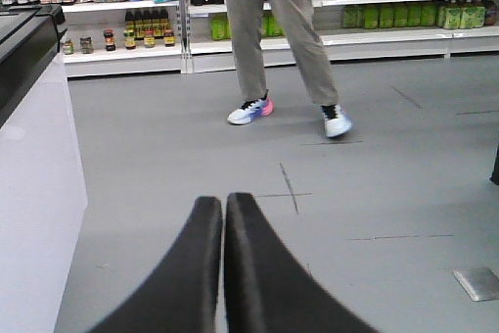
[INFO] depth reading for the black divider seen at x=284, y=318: 69 mm
